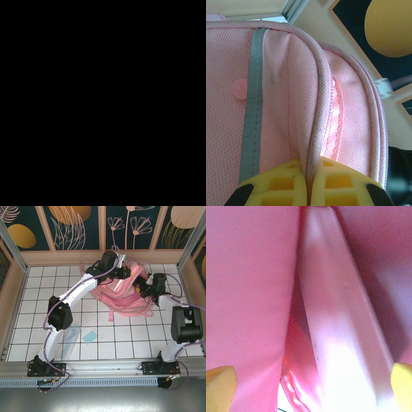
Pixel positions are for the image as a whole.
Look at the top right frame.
Question: The surface at x=356, y=25 or the surface at x=358, y=184: which one is farther away from the camera?
Answer: The surface at x=356, y=25 is further away.

Question: The surface at x=255, y=36 or the surface at x=409, y=45: which one is farther away from the camera?
Answer: The surface at x=409, y=45 is further away.

Question: The surface at x=238, y=190 or the surface at x=257, y=134: which one is farther away from the camera?
Answer: The surface at x=257, y=134 is further away.

Question: Estimate depth: the surface at x=308, y=30. Give it in centimetres.
Answer: Somewhere near 57.9 centimetres.

